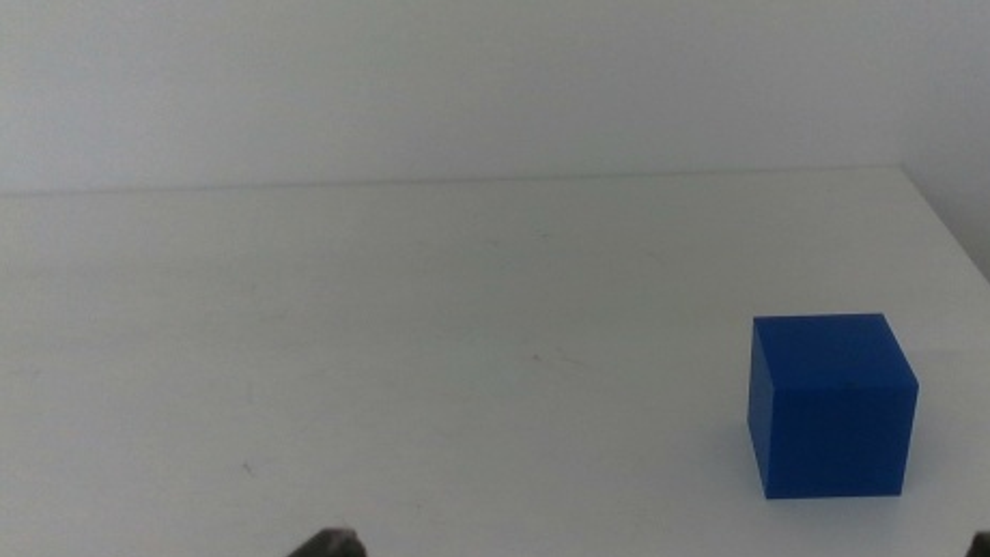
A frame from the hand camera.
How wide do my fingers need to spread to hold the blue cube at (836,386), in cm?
6.3
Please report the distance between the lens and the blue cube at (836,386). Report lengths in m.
0.340
